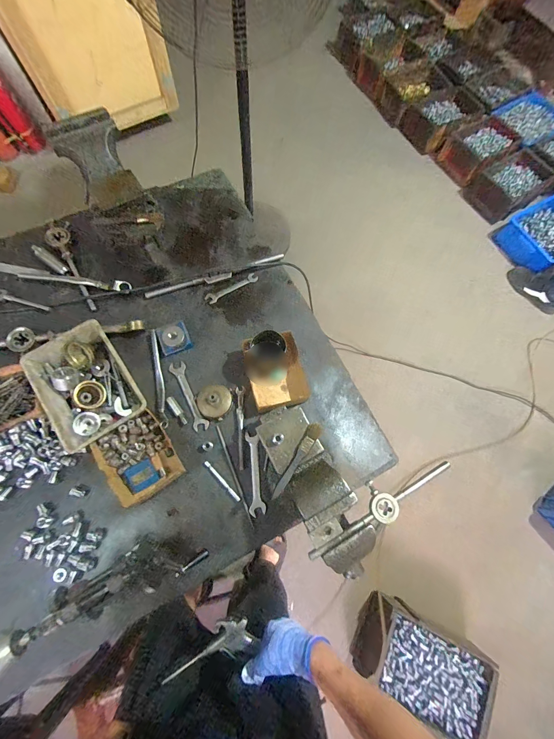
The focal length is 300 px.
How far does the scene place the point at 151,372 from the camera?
0.712 meters

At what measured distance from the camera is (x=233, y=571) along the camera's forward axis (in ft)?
3.695

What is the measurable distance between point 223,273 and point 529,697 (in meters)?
1.677

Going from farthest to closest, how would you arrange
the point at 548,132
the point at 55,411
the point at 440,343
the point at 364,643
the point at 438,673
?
the point at 548,132 > the point at 440,343 > the point at 364,643 > the point at 438,673 > the point at 55,411

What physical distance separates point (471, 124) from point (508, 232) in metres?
0.734

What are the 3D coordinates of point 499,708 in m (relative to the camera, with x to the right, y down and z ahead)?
(0.740, 1.126, 0.997)

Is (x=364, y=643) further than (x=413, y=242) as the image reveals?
No

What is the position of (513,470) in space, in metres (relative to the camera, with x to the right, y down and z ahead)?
(0.980, 0.416, 1.241)

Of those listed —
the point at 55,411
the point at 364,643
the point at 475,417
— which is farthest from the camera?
the point at 475,417

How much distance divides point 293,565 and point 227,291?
1.050 meters

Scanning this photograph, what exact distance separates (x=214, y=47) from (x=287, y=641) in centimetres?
148.8

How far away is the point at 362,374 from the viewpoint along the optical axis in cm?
136.1

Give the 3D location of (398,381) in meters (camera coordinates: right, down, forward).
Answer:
(0.559, 0.053, 1.385)

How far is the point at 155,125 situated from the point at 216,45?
0.791 metres

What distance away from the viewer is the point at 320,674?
421 millimetres

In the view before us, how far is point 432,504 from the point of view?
1255mm

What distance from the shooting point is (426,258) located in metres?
1.740

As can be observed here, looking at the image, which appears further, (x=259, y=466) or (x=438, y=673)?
(x=438, y=673)

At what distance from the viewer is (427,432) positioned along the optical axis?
4.453ft

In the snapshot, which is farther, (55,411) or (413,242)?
(413,242)

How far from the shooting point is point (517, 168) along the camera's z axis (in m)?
1.674

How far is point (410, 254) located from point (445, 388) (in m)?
0.855

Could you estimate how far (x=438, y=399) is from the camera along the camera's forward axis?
1383 mm
